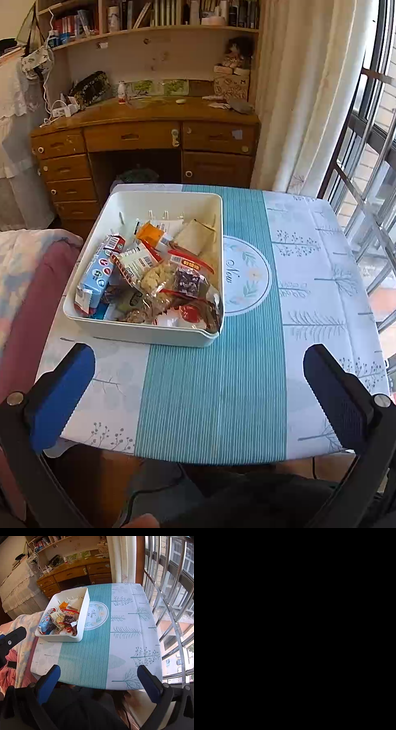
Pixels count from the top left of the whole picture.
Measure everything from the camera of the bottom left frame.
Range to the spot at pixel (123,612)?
around 449 mm

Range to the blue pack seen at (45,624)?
around 400 mm

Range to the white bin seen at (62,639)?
around 384 mm

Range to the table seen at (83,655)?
around 378 mm

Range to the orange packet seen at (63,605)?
around 489 mm

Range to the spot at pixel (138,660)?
around 322 mm

